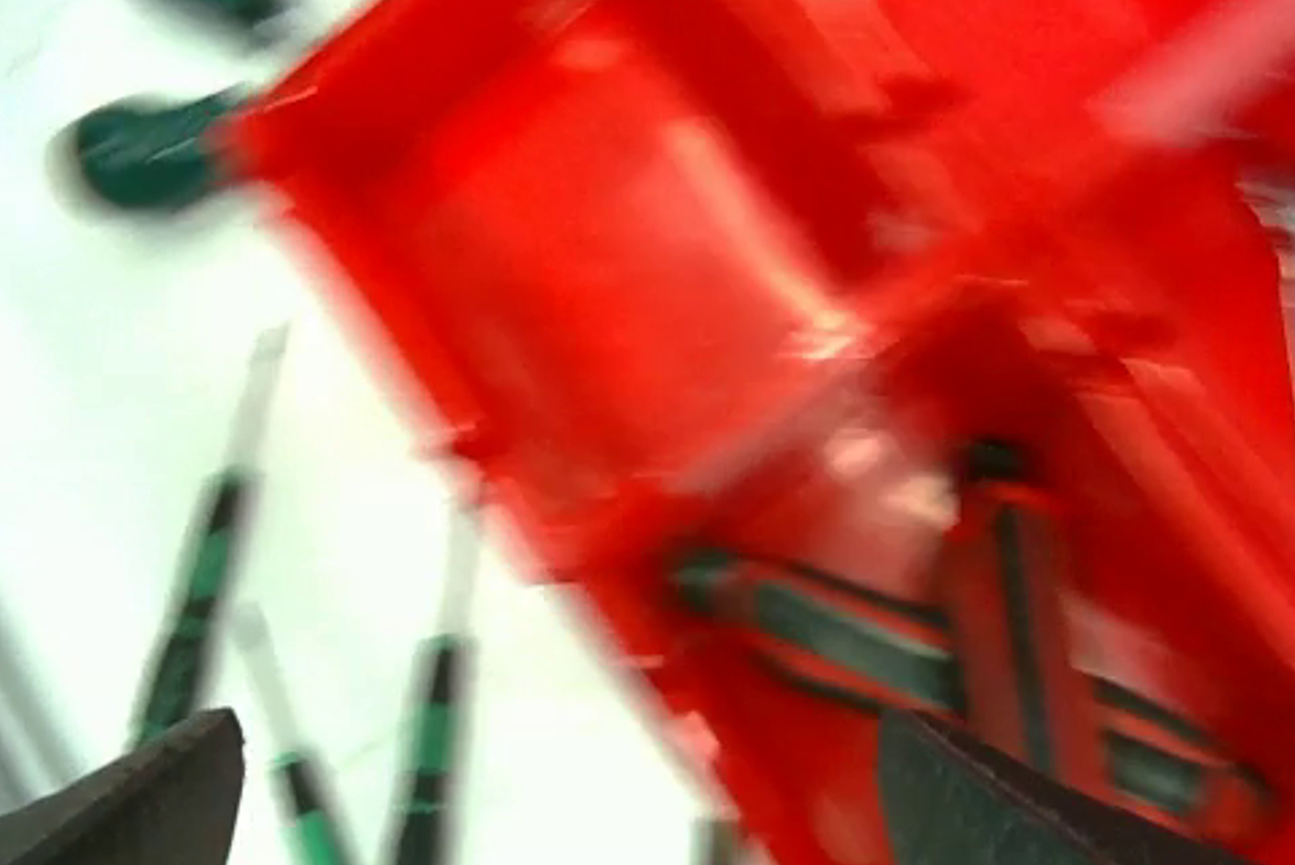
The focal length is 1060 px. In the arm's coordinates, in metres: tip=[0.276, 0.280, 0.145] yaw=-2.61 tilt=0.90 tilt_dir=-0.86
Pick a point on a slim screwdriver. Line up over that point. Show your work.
Slim screwdriver: pixel (442, 675)
Spot straight below the gripper: (642, 699)
Offset right in the picture ~ -0.072 m
Offset up in the picture ~ 0.002 m
Picture right, in the arm's axes = (cos(yaw), sin(yaw)) = (cos(-2.61), sin(-2.61)) = (-0.862, -0.507)
Picture up, in the arm's axes = (-sin(yaw), cos(yaw)) = (0.507, -0.862)
Move = offset right * picture right + offset up * picture up = -0.072 * (-0.862, -0.507) + 0.002 * (0.507, -0.862) = (0.063, 0.035) m
New position = tip + move = (0.276, 0.280) + (0.063, 0.035) = (0.339, 0.315) m
Distance to move = sqrt(0.063**2 + 0.035**2) = 0.072 m
Lined up before moving (within 0.02 m)? 0.072 >= 0.02, so no
